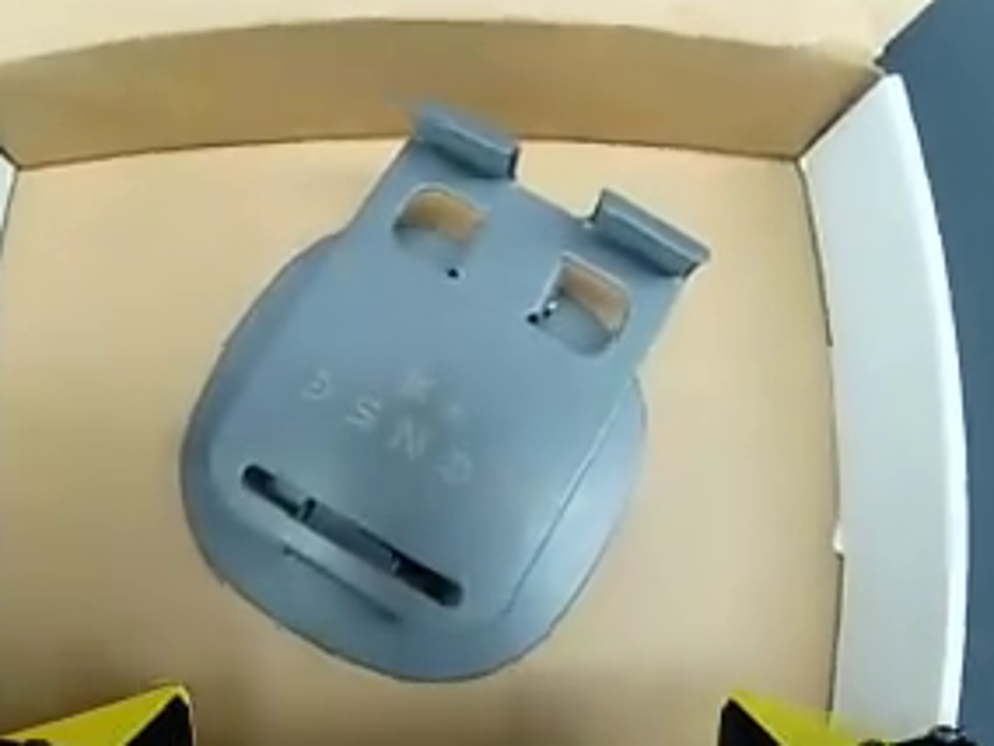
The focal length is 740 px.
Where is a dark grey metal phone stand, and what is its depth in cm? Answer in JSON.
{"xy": [414, 443], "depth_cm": 12.4}
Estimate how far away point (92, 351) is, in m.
0.14
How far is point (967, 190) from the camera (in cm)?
15.1
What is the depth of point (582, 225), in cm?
12.9
